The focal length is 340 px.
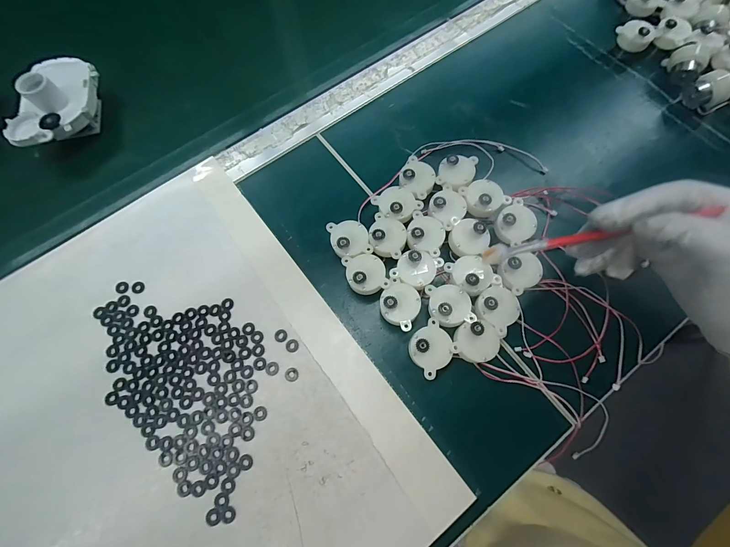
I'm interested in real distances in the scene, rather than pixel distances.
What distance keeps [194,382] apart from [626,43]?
54.1cm

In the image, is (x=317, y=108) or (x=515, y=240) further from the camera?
(x=317, y=108)

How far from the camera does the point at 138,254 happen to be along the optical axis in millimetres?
304

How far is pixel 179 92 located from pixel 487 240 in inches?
31.05

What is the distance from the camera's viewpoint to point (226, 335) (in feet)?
0.928

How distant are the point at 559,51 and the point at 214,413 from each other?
1.674 feet

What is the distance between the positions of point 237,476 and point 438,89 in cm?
41.1

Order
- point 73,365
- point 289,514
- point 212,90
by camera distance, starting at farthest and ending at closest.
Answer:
point 212,90 → point 73,365 → point 289,514

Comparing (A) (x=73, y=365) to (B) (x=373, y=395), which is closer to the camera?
(B) (x=373, y=395)

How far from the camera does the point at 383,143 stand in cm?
34.4

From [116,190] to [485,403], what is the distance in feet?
1.321

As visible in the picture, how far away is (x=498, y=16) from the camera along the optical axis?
399 millimetres

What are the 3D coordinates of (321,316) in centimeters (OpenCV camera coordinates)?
(-3.8, 3.7, 28.7)

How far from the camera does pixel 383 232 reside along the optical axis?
27.9 cm

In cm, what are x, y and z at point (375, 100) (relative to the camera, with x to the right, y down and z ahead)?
(1.1, -18.7, 36.1)

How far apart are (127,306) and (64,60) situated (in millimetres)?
266

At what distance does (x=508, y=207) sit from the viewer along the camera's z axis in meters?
0.288

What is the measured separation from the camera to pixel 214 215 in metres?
0.318

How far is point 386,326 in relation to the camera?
28.5 centimetres

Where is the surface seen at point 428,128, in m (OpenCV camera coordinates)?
(0.066, -0.151, 0.349)

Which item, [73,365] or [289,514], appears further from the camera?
[73,365]

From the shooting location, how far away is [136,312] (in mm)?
290

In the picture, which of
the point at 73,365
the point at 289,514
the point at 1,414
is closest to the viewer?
the point at 289,514
